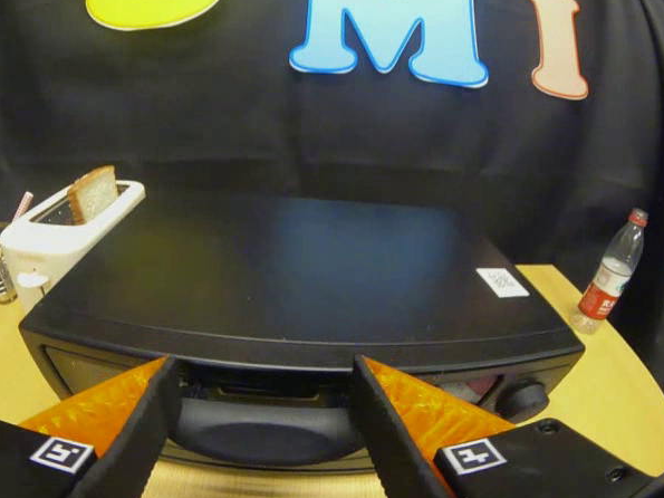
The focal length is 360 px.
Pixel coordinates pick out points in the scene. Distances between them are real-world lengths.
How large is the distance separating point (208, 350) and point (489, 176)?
0.623 m

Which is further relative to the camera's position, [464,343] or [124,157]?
[124,157]

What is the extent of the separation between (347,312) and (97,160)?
0.559m

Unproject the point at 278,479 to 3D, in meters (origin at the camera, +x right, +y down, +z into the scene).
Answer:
(-0.032, 0.215, 0.228)

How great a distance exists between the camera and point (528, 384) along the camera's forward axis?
0.575 feet

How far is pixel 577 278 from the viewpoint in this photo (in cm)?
79.6

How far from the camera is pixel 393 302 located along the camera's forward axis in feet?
0.664

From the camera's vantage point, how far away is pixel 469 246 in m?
0.283

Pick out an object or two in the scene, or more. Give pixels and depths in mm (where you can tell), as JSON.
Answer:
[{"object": "round knob", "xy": [522, 399], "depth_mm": 170}, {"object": "plastic bottle", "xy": [612, 270]}, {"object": "toaster oven", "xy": [288, 288], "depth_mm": 203}, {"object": "white toaster", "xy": [66, 232], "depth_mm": 265}]

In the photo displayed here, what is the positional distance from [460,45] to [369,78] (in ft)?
0.617

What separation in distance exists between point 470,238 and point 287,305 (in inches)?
7.39

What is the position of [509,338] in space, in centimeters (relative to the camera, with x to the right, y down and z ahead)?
(10.0, 5.9, 17.7)

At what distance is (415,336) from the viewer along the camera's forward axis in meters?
0.175

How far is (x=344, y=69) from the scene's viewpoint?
497 millimetres

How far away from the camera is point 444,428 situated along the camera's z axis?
0.093 m

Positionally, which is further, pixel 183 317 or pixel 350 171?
pixel 350 171

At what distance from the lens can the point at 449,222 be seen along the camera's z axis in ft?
1.080

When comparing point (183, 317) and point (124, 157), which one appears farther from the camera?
point (124, 157)
